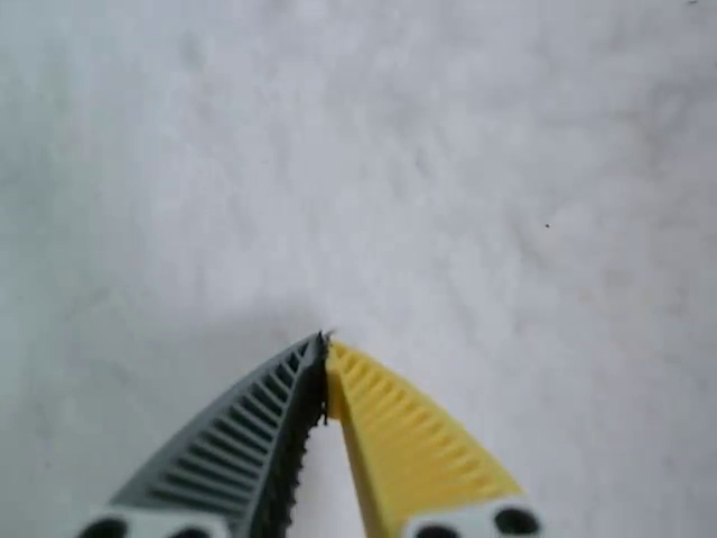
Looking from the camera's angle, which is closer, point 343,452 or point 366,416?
point 366,416

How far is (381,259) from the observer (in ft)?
0.48

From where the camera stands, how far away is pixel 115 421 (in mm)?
144

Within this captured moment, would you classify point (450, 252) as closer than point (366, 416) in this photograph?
No

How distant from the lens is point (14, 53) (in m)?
0.16

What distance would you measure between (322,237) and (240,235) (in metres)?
0.02

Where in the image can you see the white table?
(359, 135)

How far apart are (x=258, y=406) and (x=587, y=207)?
106mm

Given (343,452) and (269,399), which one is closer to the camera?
(269,399)

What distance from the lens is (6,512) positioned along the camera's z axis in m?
0.14

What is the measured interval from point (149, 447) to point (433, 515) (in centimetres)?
9.8

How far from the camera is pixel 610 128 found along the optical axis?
147 mm

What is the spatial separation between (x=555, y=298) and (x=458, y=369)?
3.3 cm

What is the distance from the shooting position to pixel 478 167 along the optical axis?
14.8cm

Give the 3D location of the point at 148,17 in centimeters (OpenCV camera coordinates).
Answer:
(-6.7, -8.0, 16.1)

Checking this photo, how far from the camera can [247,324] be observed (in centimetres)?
14.6

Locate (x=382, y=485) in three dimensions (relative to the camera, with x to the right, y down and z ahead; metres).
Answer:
(0.004, 0.036, 0.084)

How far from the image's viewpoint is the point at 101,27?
0.16 meters
